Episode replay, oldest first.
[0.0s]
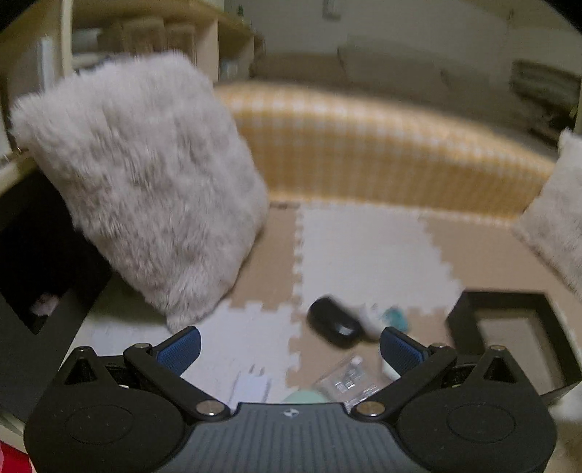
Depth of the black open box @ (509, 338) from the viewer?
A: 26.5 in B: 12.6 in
B: 12.6 in
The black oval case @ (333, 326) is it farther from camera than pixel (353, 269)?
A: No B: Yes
A: No
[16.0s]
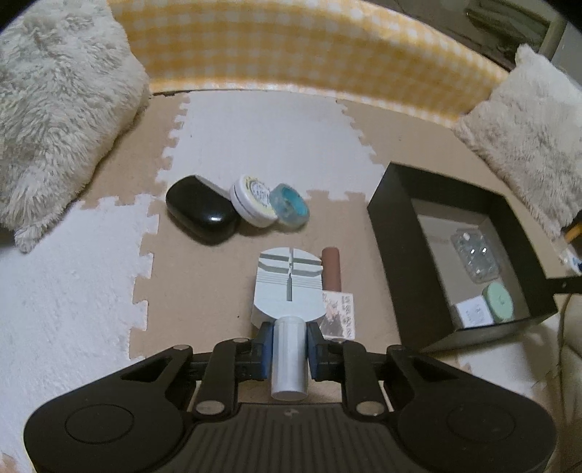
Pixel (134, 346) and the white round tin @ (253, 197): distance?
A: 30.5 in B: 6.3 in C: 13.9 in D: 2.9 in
B: 6.3 in
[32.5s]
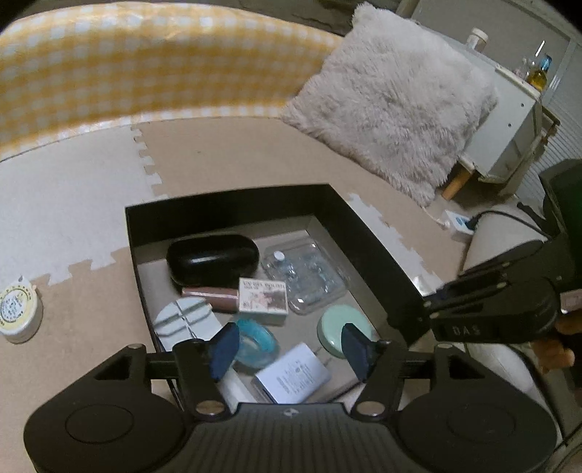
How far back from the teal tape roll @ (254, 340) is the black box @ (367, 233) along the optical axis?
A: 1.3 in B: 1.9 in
B: 1.9 in
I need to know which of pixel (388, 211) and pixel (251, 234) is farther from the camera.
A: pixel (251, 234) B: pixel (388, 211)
B: pixel (388, 211)
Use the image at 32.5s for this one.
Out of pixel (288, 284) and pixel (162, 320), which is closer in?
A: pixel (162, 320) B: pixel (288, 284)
A: pixel (162, 320)
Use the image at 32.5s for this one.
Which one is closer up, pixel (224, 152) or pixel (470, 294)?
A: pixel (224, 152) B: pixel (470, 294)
B: pixel (470, 294)
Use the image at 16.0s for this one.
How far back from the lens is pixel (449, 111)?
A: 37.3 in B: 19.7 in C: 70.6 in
B: 19.7 in
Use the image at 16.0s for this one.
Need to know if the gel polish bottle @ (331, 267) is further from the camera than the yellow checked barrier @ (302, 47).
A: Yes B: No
B: No
